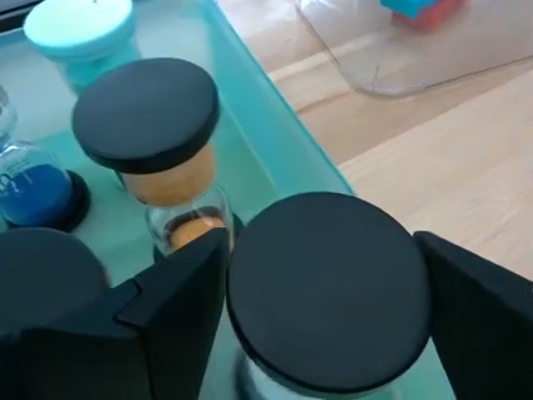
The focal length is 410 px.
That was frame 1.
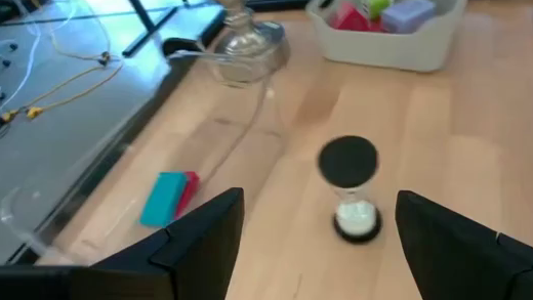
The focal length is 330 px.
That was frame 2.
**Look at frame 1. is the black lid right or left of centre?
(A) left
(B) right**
A

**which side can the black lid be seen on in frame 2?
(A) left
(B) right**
B

